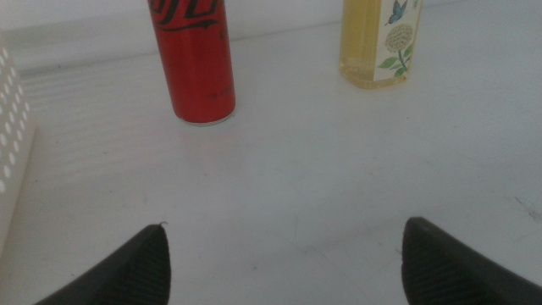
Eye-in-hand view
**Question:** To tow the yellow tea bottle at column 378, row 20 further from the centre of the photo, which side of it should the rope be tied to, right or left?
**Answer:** Right.

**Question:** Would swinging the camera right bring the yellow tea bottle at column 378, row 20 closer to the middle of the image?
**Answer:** Yes.

